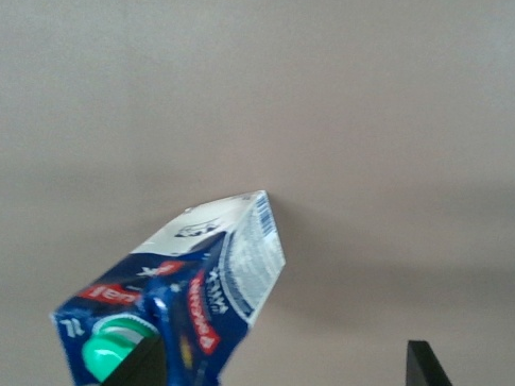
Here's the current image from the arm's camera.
How far does the green cap sit to either side of the jaws (metres)?
Left: 0.074 m
How far forward until the jaws are level with the green cap (metres)?
0.012 m
